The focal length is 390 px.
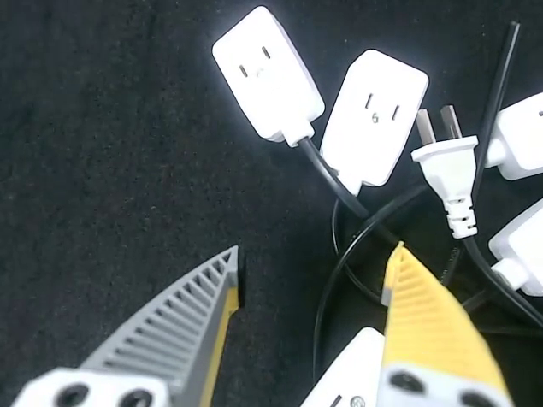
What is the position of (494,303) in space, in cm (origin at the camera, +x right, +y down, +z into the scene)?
(9.1, 4.1, 16.2)

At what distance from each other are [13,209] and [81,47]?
0.08 metres

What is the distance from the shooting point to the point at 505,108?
0.18m

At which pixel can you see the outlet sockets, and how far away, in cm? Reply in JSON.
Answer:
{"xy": [265, 76], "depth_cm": 15.6}

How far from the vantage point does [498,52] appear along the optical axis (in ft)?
0.59

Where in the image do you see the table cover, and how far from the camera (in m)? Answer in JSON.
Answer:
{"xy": [101, 126], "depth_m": 0.173}

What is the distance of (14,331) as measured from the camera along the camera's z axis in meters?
0.16

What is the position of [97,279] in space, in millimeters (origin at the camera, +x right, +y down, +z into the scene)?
(-73, 32, 163)

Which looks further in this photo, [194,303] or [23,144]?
[23,144]

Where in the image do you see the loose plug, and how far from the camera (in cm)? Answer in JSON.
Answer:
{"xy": [448, 165], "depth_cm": 15.0}

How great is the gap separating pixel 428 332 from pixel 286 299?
0.08 meters

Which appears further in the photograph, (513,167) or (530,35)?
(530,35)

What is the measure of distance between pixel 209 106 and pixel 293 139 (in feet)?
0.15

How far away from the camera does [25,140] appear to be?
17.2 centimetres

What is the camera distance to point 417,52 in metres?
0.18

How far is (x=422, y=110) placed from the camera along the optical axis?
0.16 m

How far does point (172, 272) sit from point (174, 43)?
0.10 meters

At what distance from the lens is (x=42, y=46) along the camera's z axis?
179mm

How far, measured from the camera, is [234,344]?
0.16m

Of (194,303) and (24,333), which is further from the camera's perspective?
(24,333)
